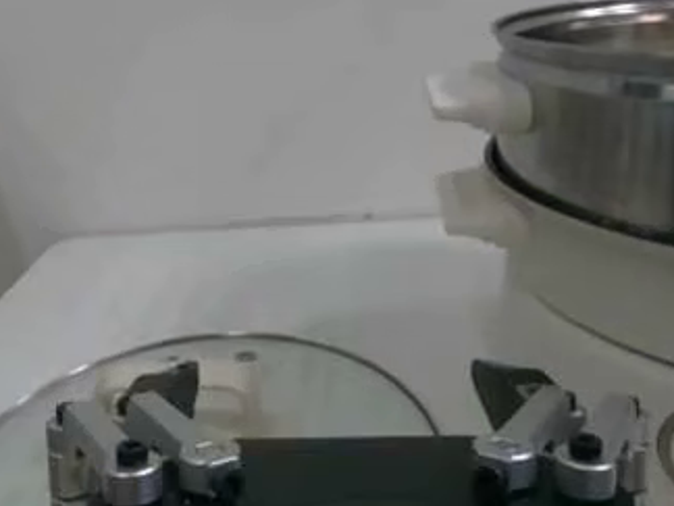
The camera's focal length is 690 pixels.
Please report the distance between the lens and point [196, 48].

About 0.643 m.

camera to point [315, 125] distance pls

0.676 m or so.

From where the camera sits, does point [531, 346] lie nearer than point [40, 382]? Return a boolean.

True

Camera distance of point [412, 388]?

Roughly 0.448 m from the viewpoint.

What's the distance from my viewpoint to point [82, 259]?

The camera is 0.662 m from point [82, 259].

